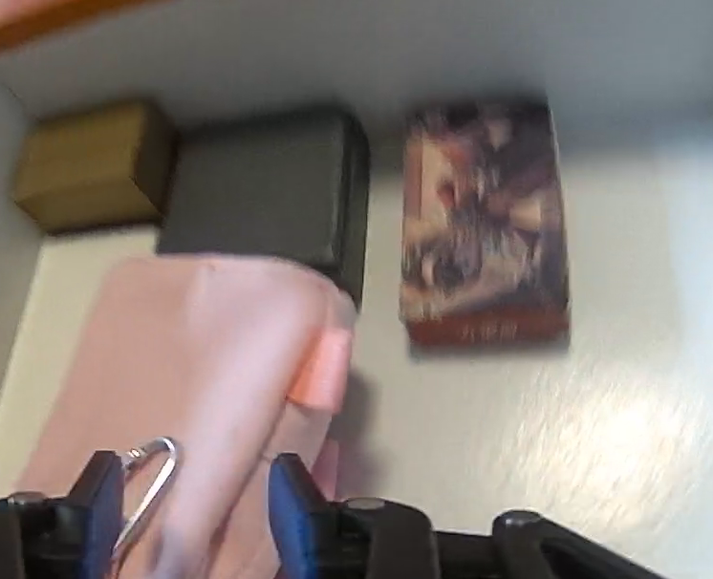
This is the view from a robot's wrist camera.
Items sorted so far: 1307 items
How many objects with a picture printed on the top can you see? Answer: Just one
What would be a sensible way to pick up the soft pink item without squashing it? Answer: Grip it gently by an edge
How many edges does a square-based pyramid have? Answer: Eight edges
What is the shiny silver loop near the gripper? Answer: It looks like a metal carabiner clip.
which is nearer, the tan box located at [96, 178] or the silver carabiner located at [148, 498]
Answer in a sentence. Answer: In the depth comparison of the tan box located at [96, 178] and the silver carabiner located at [148, 498], the closer one is the silver carabiner.
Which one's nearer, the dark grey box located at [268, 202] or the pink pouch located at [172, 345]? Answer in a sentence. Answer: Checking the dark grey box located at [268, 202] against the pink pouch located at [172, 345], the one with less depth is the pink pouch.
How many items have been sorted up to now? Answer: So far, 1307 items have been sorted.
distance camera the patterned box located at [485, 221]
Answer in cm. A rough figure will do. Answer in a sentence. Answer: The camera is separated from the patterned box located at [485, 221] by 25 centimetres.
